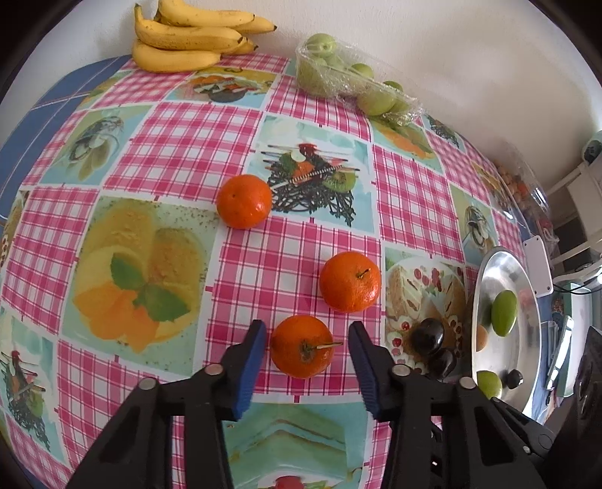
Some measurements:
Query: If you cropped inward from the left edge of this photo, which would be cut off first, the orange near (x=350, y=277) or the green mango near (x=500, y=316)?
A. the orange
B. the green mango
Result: A
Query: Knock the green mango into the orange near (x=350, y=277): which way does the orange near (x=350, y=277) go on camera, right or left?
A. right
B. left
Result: B
